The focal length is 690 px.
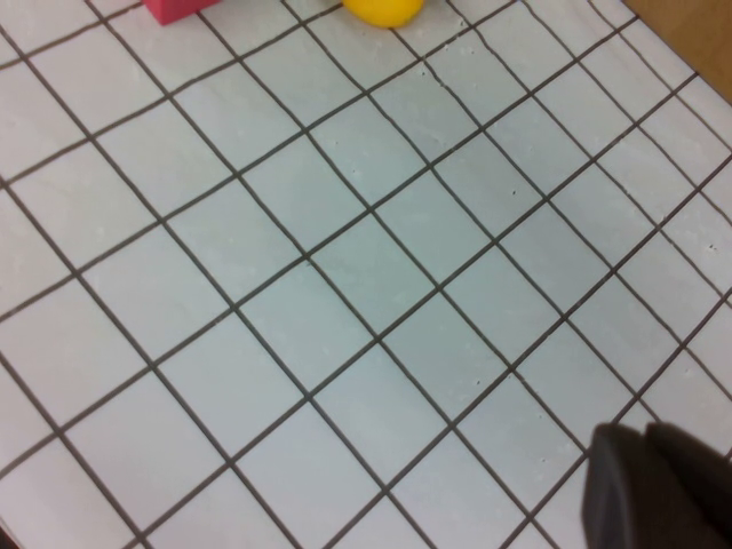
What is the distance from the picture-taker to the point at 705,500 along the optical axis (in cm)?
9.1

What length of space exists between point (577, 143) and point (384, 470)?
201 millimetres

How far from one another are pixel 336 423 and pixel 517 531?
8.7cm

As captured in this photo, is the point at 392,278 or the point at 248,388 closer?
the point at 248,388

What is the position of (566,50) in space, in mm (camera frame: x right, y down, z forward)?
(112, -132, 387)

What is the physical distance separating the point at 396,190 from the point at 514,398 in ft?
0.36

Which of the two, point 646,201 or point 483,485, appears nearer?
point 483,485

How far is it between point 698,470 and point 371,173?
0.812 ft

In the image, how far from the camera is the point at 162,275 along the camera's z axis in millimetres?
285

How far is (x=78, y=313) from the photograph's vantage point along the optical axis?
27.1 cm

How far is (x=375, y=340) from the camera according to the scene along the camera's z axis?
0.30 m

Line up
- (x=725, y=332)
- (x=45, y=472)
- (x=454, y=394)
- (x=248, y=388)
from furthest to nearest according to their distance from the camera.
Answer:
1. (x=725, y=332)
2. (x=454, y=394)
3. (x=248, y=388)
4. (x=45, y=472)

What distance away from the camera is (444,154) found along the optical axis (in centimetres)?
34.2

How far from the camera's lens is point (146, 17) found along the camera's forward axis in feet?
1.06

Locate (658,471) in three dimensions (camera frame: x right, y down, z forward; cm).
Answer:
(4.1, 2.5, 9.7)

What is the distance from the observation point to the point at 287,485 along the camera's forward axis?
26.9cm

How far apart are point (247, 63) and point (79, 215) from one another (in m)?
0.11

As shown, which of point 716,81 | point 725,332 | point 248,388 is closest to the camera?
point 248,388

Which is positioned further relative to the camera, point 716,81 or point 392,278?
point 716,81

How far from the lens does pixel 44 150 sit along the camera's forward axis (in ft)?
0.95

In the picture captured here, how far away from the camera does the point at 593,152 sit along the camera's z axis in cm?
36.7

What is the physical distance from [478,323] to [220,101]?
156 millimetres

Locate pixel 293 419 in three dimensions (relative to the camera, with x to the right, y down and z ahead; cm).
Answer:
(-2.8, 5.2, 27.9)
